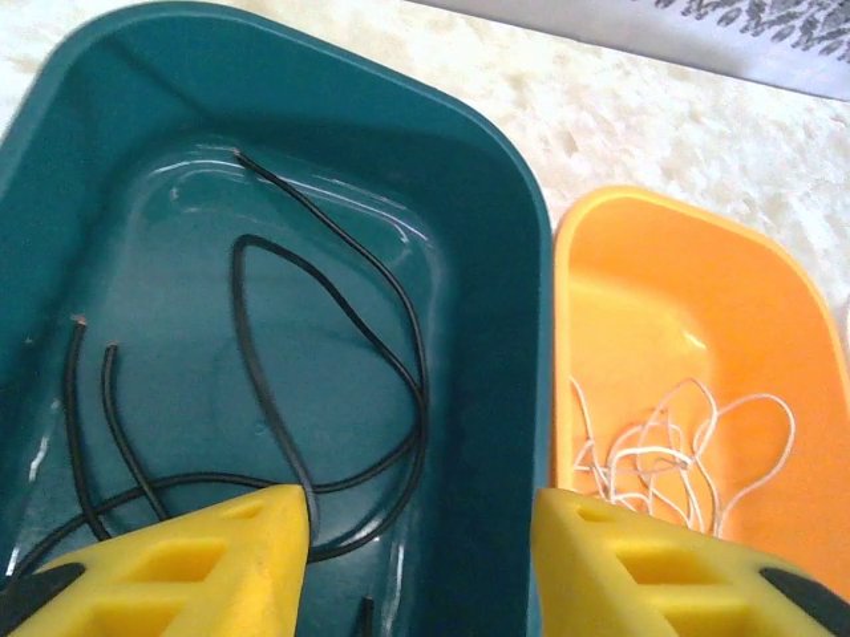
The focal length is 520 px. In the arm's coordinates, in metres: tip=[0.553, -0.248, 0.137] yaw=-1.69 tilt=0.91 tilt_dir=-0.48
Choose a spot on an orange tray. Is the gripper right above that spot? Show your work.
Orange tray: at (671, 292)
Spot straight below the gripper: (291, 519)
Gap right in the image ≈ 0.188 m
Gap up in the image ≈ 0.117 m
Image right, in the arm's axes = (cos(yaw), sin(yaw)) = (cos(-1.69), sin(-1.69)) = (-0.119, -0.993)
Image up, in the arm's axes = (-sin(yaw), cos(yaw)) = (0.993, -0.119)
Move = gap right * image right + gap up * image up = 0.188 * (-0.119, -0.993) + 0.117 * (0.993, -0.119) = (0.094, -0.201) m
Goal = tip + move = (0.553, -0.248) + (0.094, -0.201) = (0.647, -0.449) m
Length of the move = sqrt(0.094^2 + (-0.201)^2) = 0.222 m
Lined up (within 0.02 m)? 0.222 >= 0.02, so no
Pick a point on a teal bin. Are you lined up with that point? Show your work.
Teal bin: at (128, 199)
Spot straight below the gripper: (291, 519)
Gap right in the image ≈ -0.073 m
Gap up in the image ≈ 0.110 m
Image right, in the arm's axes = (cos(yaw), sin(yaw)) = (cos(-1.69), sin(-1.69)) = (-0.119, -0.993)
Image up, in the arm's axes = (-sin(yaw), cos(yaw)) = (0.993, -0.119)
Move = gap right * image right + gap up * image up = -0.073 * (-0.119, -0.993) + 0.110 * (0.993, -0.119) = (0.118, 0.059) m
Goal = tip + move = (0.553, -0.248) + (0.118, 0.059) = (0.671, -0.189) m
Length of the move = sqrt(0.118^2 + 0.059^2) = 0.132 m
Lined up (within 0.02 m)? 0.132 >= 0.02, so no
